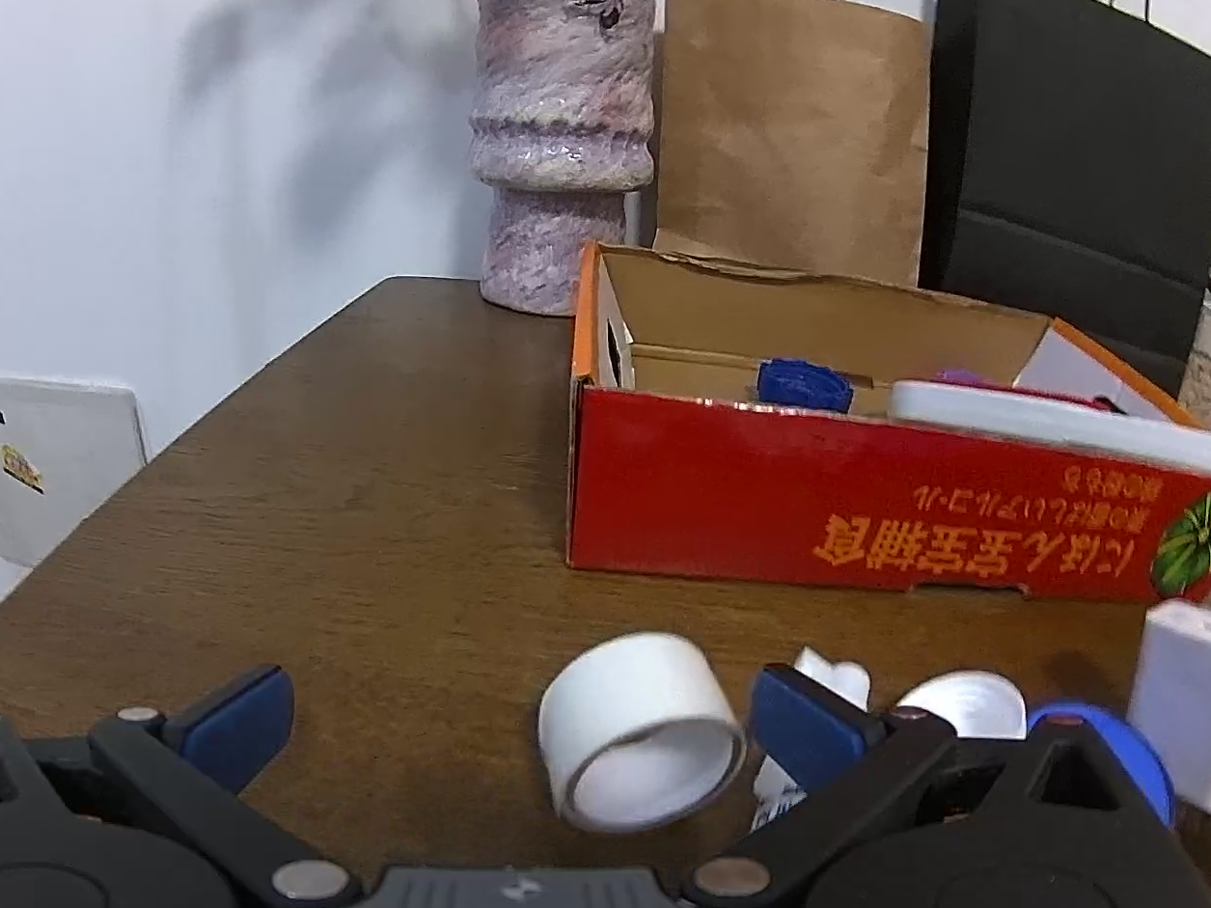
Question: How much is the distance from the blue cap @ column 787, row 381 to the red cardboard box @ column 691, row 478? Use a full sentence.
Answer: The Euclidean distance from the blue cap @ column 787, row 381 to the red cardboard box @ column 691, row 478 measures 17.1 centimeters.

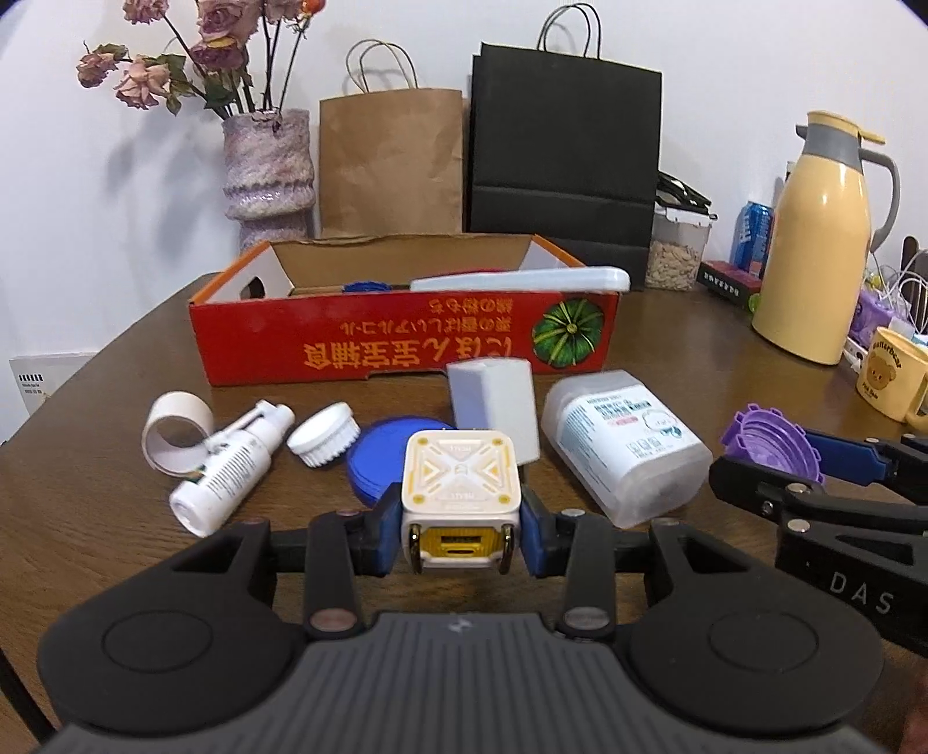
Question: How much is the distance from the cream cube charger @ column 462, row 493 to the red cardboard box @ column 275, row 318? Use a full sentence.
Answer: The Euclidean distance from the cream cube charger @ column 462, row 493 to the red cardboard box @ column 275, row 318 measures 21.4 centimeters.

